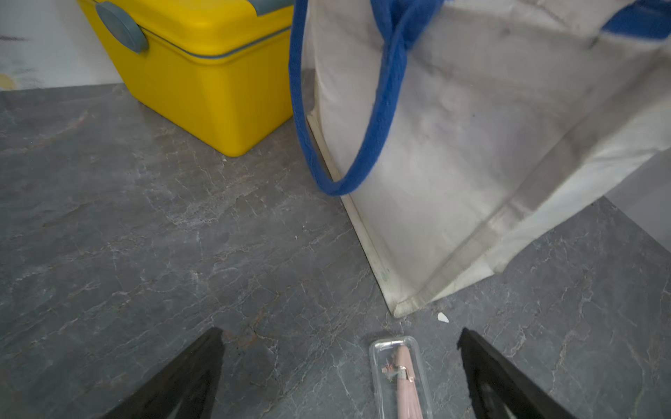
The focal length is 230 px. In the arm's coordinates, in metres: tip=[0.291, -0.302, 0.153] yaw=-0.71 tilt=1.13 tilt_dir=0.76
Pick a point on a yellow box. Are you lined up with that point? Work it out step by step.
Yellow box: at (208, 73)
Spot straight below the gripper: (310, 370)
Offset right in the picture ≈ -0.126 m
Offset up in the picture ≈ 0.215 m
Picture right, in the arm's axes = (cos(yaw), sin(yaw)) = (cos(-0.71), sin(-0.71)) = (0.758, -0.652)
Picture up, in the arm's axes = (-sin(yaw), cos(yaw)) = (0.652, 0.758)
Move = offset right · picture right + offset up · picture up = -0.126 · (0.758, -0.652) + 0.215 · (0.652, 0.758) = (0.045, 0.245) m
Goal = tip + move = (0.291, -0.302) + (0.045, 0.245) = (0.336, -0.057) m
Length of the move = √(0.045² + 0.245²) = 0.249 m
Lined up (within 0.02 m)? 0.249 ≥ 0.02, so no
